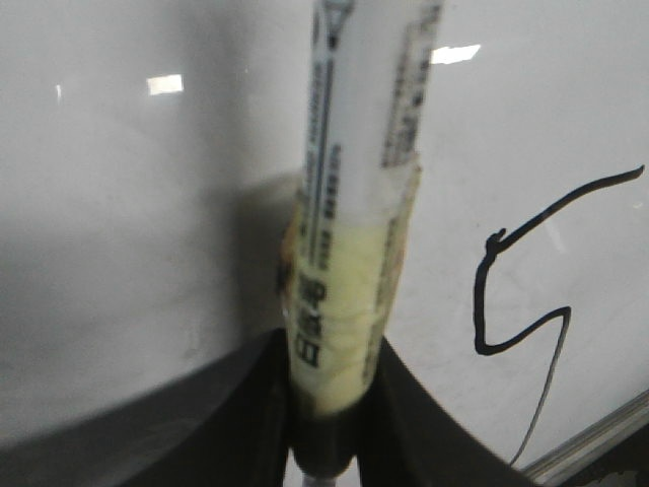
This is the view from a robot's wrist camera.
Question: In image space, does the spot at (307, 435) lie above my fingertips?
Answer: no

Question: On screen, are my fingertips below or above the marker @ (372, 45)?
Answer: below

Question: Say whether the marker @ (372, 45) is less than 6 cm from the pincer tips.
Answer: no

